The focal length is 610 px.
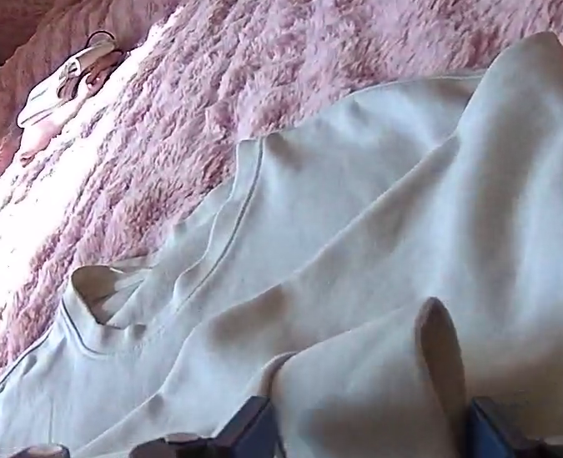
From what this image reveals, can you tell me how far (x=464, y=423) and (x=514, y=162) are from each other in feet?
0.398

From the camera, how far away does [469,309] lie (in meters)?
0.192

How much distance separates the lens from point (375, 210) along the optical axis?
0.260m

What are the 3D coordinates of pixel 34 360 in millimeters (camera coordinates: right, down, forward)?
(-189, 96, 440)

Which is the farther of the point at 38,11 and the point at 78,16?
the point at 38,11

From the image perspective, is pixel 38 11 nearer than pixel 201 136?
No

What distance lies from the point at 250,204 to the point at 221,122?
7.49 inches

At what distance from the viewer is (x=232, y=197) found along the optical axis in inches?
14.13

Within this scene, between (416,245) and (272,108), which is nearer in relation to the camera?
(416,245)

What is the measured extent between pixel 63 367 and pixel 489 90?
0.311 meters

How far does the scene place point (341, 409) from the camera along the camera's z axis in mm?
141

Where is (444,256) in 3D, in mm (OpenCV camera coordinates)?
(57, 10, 216)

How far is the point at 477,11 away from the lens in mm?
329

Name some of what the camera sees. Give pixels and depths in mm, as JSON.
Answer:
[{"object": "sleeve", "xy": [378, 417], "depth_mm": 136}]

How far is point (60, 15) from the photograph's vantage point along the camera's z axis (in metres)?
1.762

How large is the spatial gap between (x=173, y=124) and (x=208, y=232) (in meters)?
0.280

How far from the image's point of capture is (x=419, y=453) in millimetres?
130

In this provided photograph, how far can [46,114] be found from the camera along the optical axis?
1.297 meters
